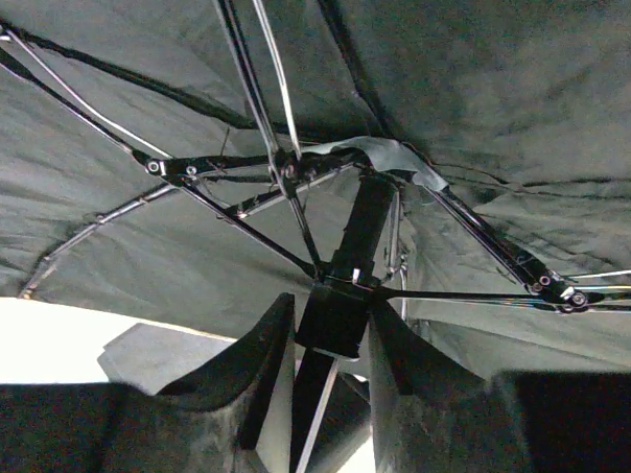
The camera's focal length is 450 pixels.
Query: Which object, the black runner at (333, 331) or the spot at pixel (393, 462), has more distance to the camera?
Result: black runner at (333, 331)
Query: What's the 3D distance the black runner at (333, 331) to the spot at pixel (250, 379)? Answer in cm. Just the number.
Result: 6.1
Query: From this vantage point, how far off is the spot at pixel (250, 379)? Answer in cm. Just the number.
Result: 7.7
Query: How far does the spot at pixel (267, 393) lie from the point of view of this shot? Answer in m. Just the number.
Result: 0.075
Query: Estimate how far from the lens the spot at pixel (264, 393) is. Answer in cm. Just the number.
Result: 7.4
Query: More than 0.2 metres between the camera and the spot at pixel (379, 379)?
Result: No
